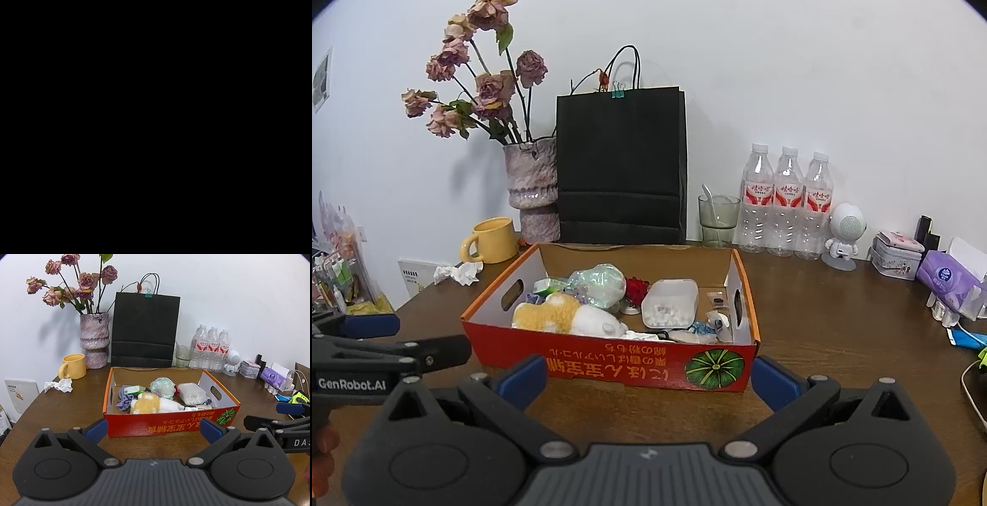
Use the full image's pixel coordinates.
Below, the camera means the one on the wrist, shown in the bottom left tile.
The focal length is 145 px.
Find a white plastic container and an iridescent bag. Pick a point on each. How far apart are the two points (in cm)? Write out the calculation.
White plastic container: pixel (192, 393), depth ≈ 39.4 cm
Iridescent bag: pixel (162, 387), depth ≈ 36.7 cm
Difference in the image plane ≈ 8.5 cm
Depth difference = 39.4 - 36.7 = 2.7 cm
Straight-line distance = sqrt(difference in the image plane^2 + depth difference^2) = sqrt(8.5^2 + 2.7^2) = 8.9 cm
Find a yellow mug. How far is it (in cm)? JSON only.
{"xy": [74, 366], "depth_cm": 48.2}
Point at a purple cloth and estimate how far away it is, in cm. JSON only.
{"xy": [125, 401], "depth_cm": 36.0}
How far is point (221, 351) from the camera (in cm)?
65.2
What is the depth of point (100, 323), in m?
0.511
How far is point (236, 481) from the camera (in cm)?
4.1
